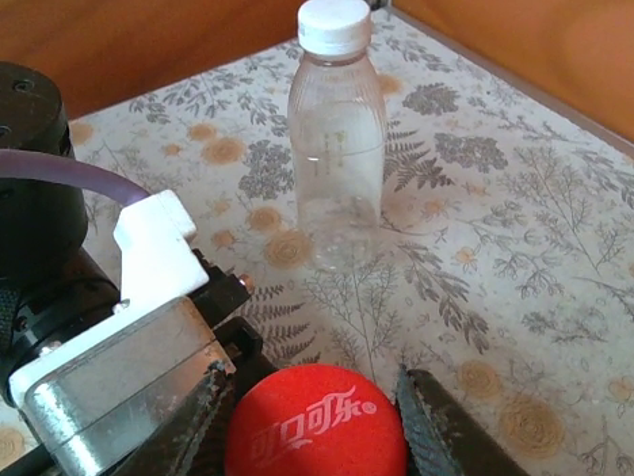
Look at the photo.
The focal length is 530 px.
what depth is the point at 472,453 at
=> Approx. 2.5 inches
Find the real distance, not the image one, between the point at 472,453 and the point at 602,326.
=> Approx. 14.3 inches
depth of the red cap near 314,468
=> Approx. 3.1 inches
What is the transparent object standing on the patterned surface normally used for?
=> Holding drinks.
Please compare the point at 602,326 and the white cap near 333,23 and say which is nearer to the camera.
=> The white cap near 333,23
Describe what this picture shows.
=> A robot gripper holds something with a round red top above a surface with a floral pattern, where a clear bottle with a white lid stands.
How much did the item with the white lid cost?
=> I can't tell its price from the photo.
